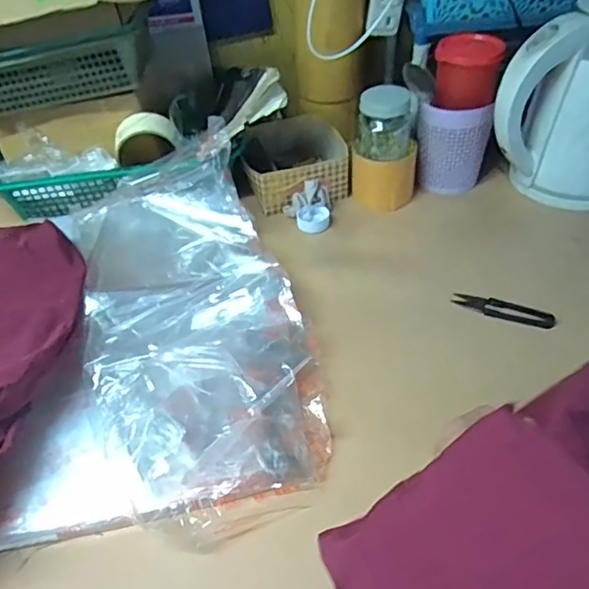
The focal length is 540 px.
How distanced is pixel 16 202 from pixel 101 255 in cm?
16.8

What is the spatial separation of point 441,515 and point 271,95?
0.568 meters

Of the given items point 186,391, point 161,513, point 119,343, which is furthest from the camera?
point 119,343

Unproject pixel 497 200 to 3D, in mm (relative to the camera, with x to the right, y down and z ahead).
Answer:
(273, -126, 735)

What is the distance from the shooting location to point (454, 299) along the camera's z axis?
59.2 cm

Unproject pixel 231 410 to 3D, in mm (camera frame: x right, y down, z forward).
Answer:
(-55, 101, 460)

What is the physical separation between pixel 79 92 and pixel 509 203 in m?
0.565

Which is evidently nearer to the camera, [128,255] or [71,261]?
[71,261]

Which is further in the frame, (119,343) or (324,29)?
(324,29)

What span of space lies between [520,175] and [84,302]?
0.571 m

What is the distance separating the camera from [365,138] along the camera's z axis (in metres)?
0.685

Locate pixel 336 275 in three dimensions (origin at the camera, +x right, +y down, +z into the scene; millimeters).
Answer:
(49, -22, 633)

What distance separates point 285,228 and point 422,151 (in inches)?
8.33

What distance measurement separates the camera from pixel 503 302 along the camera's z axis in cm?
58.4

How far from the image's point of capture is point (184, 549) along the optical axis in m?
0.407

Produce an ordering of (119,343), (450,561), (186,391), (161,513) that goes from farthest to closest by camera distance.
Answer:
1. (119,343)
2. (186,391)
3. (161,513)
4. (450,561)

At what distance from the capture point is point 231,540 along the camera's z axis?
41.2cm

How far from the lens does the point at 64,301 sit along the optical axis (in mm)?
526

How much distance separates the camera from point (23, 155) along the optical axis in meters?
0.708

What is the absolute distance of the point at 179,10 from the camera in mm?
786

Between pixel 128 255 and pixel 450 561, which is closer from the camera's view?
pixel 450 561

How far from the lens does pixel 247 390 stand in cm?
47.4

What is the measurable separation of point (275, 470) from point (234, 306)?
180mm
